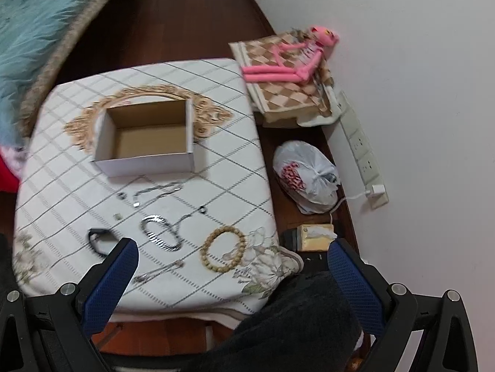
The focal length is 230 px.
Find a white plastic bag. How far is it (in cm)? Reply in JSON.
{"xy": [304, 171], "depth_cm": 72.5}
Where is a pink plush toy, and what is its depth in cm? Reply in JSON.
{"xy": [321, 41], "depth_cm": 70.7}
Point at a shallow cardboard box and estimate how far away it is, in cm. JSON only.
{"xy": [149, 138], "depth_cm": 43.9}
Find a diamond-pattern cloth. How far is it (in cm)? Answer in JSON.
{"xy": [65, 198], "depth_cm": 37.1}
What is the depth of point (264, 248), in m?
0.368
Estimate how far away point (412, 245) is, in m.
0.469
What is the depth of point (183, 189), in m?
0.403
